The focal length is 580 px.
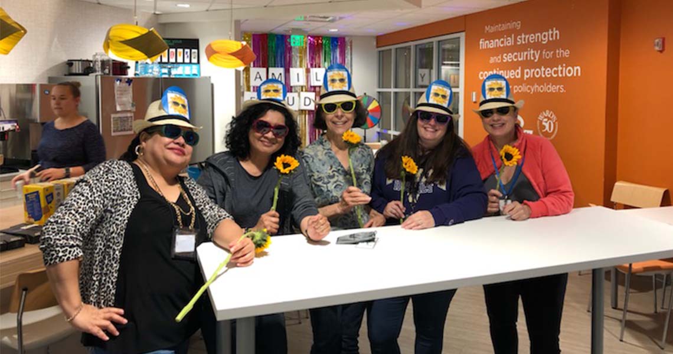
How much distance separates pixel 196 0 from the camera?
5.97 metres

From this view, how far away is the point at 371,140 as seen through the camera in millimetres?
10875

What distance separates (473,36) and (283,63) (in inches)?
160

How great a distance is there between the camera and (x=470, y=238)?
2.35 meters

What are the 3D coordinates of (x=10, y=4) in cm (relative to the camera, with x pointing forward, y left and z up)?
(517, 289, 153)

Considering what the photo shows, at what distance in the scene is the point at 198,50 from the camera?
7.35 m

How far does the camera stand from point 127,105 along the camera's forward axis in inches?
235

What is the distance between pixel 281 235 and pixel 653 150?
157 inches

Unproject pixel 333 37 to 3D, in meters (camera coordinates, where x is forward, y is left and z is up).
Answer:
(10.75, 0.06, 2.57)

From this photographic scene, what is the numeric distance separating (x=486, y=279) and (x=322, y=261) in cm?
56

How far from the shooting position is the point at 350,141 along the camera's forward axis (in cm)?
265

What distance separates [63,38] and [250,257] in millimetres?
4864

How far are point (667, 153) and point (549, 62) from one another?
65.4 inches

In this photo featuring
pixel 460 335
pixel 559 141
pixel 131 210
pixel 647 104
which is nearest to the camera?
pixel 131 210

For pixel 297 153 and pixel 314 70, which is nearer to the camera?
pixel 297 153

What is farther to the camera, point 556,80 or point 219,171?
point 556,80

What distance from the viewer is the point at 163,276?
191 centimetres

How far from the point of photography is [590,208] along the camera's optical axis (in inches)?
119

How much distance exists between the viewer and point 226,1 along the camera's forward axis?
6.09 meters

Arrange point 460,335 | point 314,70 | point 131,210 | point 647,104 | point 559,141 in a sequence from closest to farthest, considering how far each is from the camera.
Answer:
point 131,210, point 460,335, point 647,104, point 559,141, point 314,70

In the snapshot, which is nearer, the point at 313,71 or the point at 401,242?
the point at 401,242

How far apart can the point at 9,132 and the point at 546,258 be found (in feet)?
15.5

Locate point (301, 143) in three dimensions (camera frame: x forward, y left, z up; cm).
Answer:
(270, 16, 15)
